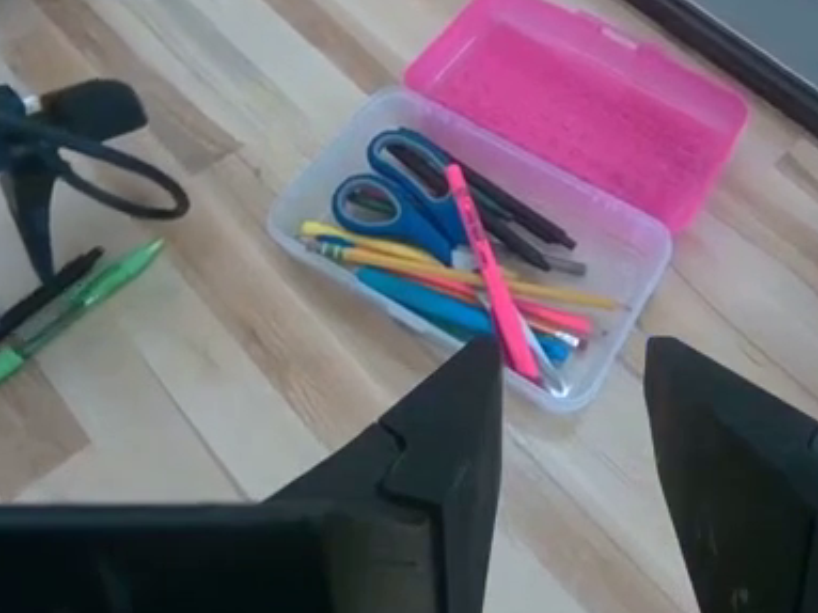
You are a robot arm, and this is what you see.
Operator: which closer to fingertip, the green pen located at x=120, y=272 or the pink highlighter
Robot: pink highlighter
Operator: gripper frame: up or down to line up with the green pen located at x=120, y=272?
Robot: down
